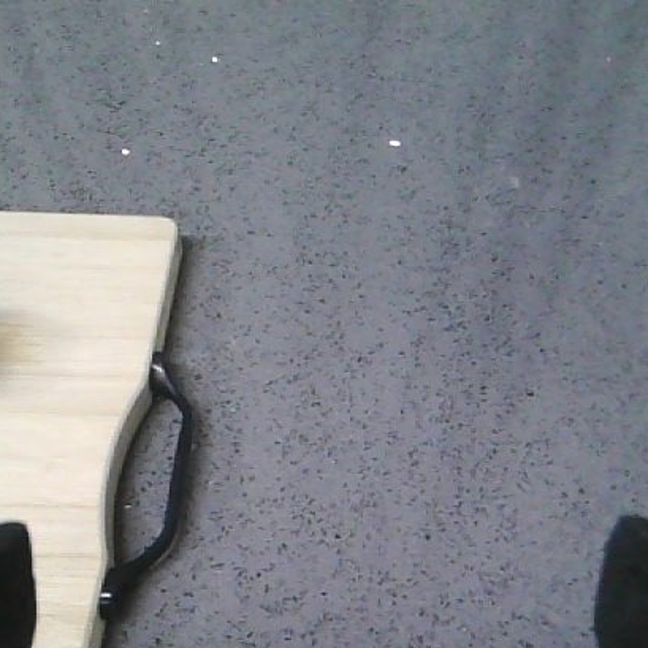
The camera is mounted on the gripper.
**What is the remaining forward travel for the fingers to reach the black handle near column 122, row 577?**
13.4 centimetres.

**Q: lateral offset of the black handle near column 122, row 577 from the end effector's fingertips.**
Left: 7.2 centimetres.

